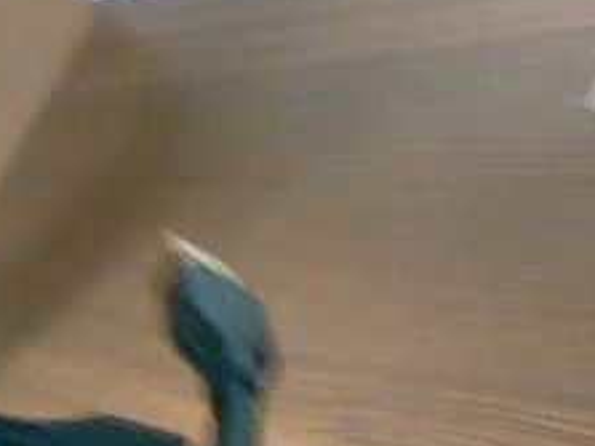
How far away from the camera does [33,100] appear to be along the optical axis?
104.5cm

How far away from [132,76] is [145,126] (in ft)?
0.33

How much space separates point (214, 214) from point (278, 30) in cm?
18.7

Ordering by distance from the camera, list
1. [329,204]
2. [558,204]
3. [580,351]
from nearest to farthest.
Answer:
[580,351], [558,204], [329,204]

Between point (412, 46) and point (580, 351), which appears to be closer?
point (580, 351)

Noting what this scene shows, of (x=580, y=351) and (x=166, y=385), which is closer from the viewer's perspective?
(x=580, y=351)

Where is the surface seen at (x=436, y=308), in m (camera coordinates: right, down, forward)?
(0.077, 0.047, 0.472)

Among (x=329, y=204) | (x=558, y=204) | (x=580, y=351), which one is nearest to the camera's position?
(x=580, y=351)

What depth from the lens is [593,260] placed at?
16.49 inches

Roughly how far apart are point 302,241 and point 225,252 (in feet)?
0.26

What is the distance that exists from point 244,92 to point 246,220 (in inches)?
5.84

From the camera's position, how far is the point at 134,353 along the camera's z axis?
0.65 metres

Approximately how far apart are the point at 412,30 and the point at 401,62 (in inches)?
1.15

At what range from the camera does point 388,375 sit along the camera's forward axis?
47.1 centimetres

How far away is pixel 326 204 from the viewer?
23.19 inches

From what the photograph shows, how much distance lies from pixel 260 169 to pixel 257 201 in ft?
0.10

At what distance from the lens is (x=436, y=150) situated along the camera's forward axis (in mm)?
543

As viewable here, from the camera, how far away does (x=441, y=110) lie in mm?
560

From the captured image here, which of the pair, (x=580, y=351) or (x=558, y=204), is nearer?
(x=580, y=351)

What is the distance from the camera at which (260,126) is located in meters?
0.70

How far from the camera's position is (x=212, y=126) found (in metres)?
0.75

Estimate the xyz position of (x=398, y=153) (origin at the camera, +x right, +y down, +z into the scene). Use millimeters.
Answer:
(67, -44, 566)

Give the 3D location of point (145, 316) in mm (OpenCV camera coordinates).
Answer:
(-113, 72, 667)
